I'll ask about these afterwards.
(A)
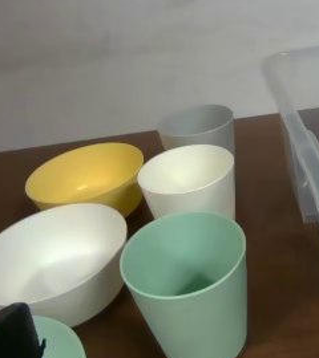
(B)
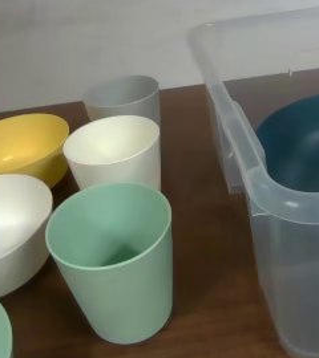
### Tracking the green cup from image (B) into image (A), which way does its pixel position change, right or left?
right

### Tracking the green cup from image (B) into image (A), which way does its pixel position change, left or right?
right

